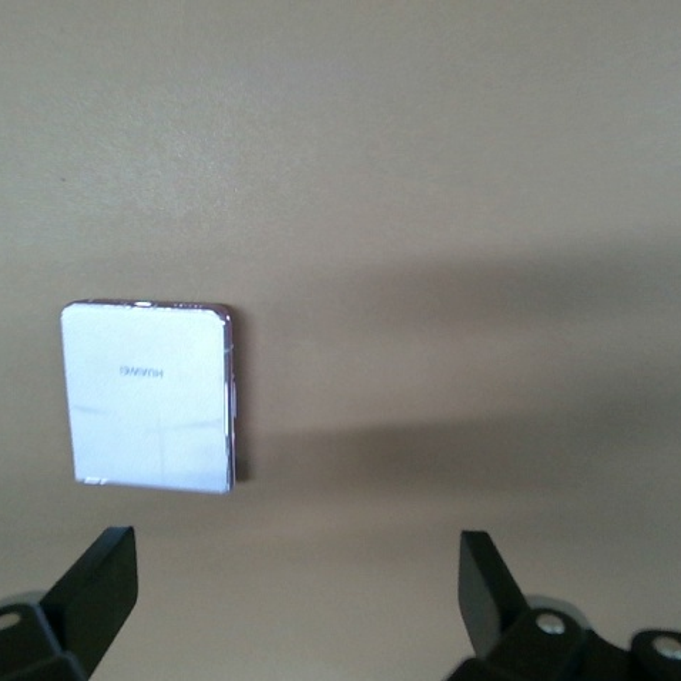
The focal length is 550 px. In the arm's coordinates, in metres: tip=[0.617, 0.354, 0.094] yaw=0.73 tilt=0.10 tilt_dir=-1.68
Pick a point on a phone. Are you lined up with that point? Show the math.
Phone: pixel (148, 396)
Going straight down, the gripper lands at: (330, 434)
Offset right in the picture ≈ -0.078 m
Offset up in the picture ≈ 0.023 m
Picture right, in the arm's axes = (cos(yaw), sin(yaw)) = (cos(0.73), sin(0.73)) = (0.745, 0.667)
Picture up, in the arm's axes = (-sin(yaw), cos(yaw)) = (-0.667, 0.745)
Move = offset right × picture right + offset up × picture up = -0.078 × (0.745, 0.667) + 0.023 × (-0.667, 0.745) = (-0.073, -0.035) m
Target = tip + move = (0.617, 0.354) + (-0.073, -0.035) = (0.544, 0.319) m
Length of the move = √((-0.073)² + (-0.035)²) = 0.081 m
Lined up (within 0.02 m)? 0.081 ≥ 0.02, so no
